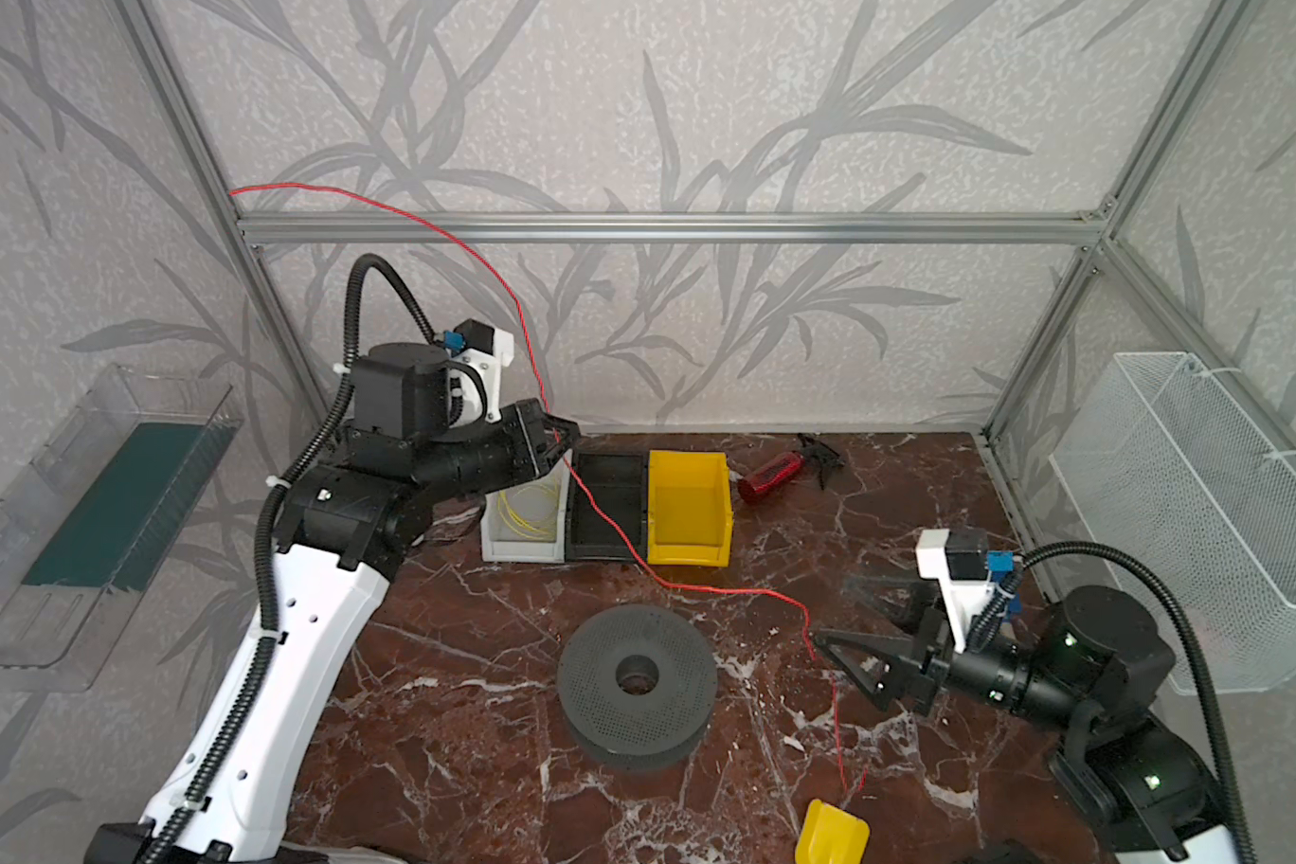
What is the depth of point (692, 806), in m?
0.837
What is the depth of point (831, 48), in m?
0.820
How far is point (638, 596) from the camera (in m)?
1.024
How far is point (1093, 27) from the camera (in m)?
0.806
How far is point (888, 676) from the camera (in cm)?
55.3
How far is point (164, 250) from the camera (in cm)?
85.3
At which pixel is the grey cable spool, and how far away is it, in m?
(604, 721), 0.837 m
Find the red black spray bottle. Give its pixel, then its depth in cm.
(765, 475), 112.6 cm
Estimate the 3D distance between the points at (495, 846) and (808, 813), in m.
0.365
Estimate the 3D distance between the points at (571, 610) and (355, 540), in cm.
57.8
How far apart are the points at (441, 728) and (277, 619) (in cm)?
52.1
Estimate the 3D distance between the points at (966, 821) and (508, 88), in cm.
103.7
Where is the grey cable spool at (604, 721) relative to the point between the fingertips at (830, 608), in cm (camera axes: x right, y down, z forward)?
-20.8, 17.3, 22.2
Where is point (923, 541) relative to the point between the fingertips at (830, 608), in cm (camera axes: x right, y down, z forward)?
4.8, -6.5, -8.1
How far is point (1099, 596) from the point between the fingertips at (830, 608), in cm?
20.0
